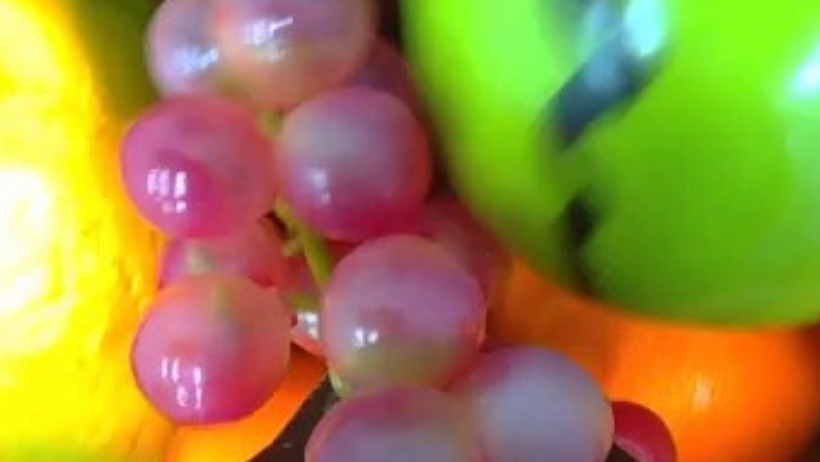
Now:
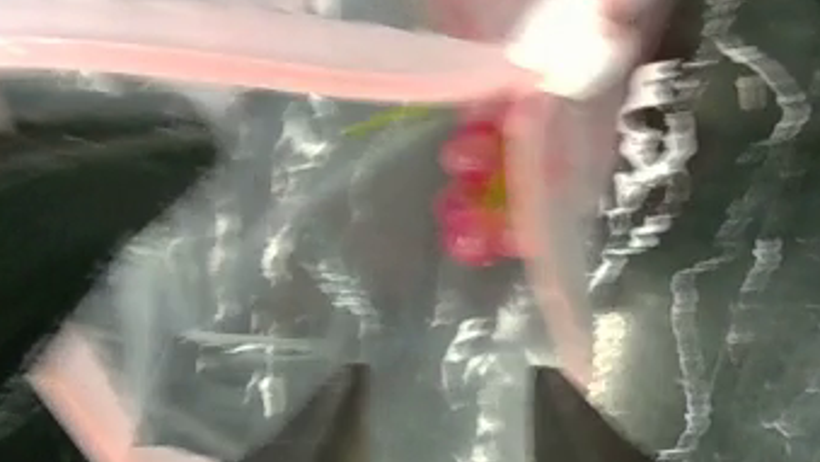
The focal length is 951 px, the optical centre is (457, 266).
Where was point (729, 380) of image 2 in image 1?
out of view
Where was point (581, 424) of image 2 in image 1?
on the gripper
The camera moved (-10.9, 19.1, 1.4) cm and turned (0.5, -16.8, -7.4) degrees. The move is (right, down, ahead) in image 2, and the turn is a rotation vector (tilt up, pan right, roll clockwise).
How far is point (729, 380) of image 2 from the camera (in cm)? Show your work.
Same point in image 1: out of view, so can't triangulate
Depth ≈ 34.1 cm
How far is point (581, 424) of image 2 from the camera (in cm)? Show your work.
Same point in image 1: it moves with the camera, so can't triangulate
Depth ≈ 11.6 cm
